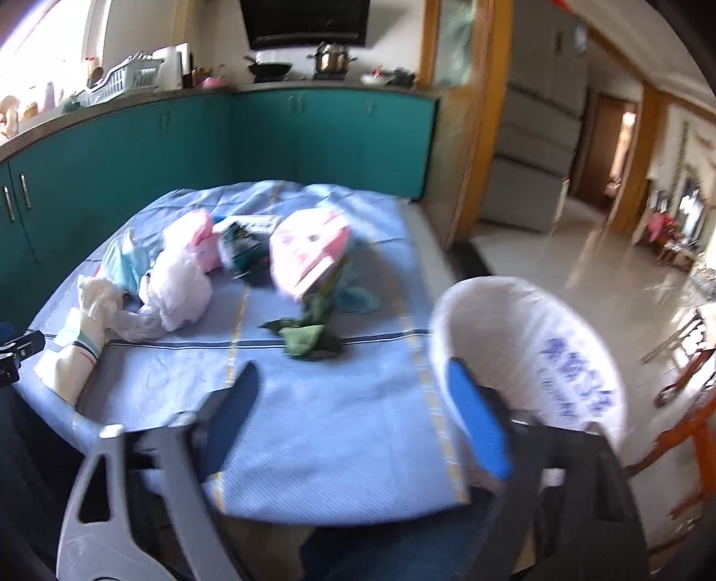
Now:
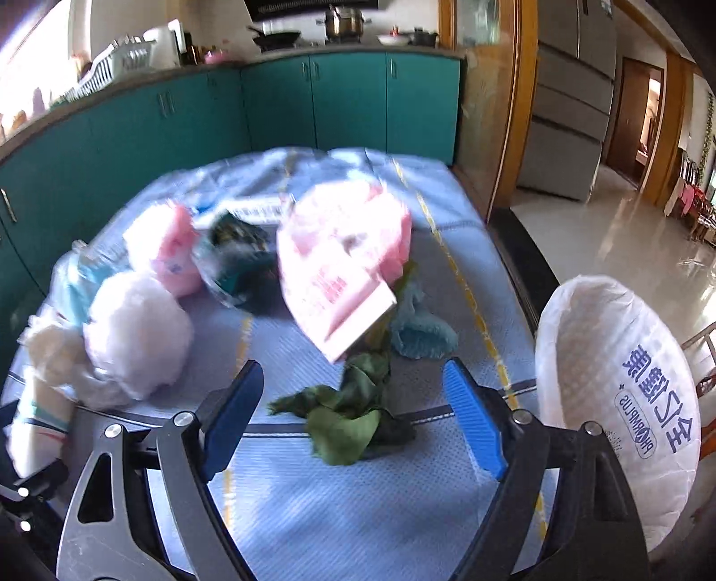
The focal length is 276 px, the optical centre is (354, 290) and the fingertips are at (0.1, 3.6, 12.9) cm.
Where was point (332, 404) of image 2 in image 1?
[296, 325]
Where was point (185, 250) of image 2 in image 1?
[208, 242]
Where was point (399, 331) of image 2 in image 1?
[338, 293]
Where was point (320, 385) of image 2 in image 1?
[289, 318]
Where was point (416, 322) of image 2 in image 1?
[350, 290]
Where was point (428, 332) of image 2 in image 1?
[358, 297]
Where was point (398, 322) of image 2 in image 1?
[338, 287]
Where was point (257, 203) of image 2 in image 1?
[253, 220]
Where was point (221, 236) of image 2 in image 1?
[237, 233]
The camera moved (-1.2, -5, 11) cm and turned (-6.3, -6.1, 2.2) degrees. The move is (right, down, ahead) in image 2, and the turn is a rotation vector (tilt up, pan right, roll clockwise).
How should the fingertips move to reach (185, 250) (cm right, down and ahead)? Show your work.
Match in image 1: (208, 242)
Lens distortion: large, but it mostly cancels out here
With the camera's turn undone = (208, 242) rotated by (6.3, 6.1, -2.2) degrees = (239, 218)
Parallax in x = 239 - 185 = 54 px
Pixels from centre = 239 - 354 = -115 px
Depth = (focal length * move right - pixels from centre * move ahead) / parallax = (276 * (-1.2) - (-115) * 11) / 54 = (-331.2 - (-1265)) / 54 = 933.8 / 54 = 17.3 cm
Right of the camera ~ -12.4 cm
Down from the camera ~ -2.8 cm
Offset = (right, down, depth) - fingertips = (-12.4, -2.8, 17.3) - (0.1, 3.6, 12.9) = (-12.5, -6.4, 4.4) cm
Between the fingers? no
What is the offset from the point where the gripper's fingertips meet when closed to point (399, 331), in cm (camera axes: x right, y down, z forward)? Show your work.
Match in image 1: (338, 293)
Lens distortion: small
With the camera's turn undone = (338, 293) rotated by (6.3, 6.1, -2.2) degrees = (367, 263)
Parallax in y = 263 - 331 = -68 px
Pixels from centre = 263 - 290 = -27 px
Depth = (focal length * move down - pixels from centre * move ahead) / parallax = (276 * (-5) - (-27) * 11) / (-68) = (-1380 - (-297)) / (-68) = -1083 / (-68) = 15.9 cm
Right of the camera = (x - centre x) * depth / focal length = (399 - 354) * 15.9 / 276 = 2.6 cm
Down from the camera = (y - centre y) * depth / focal length = (331 - 290) * 15.9 / 276 = 2.4 cm
Offset = (right, down, depth) - fingertips = (2.6, 2.4, 15.9) - (0.1, 3.6, 12.9) = (2.5, -1.2, 3.0) cm
Between the fingers? no
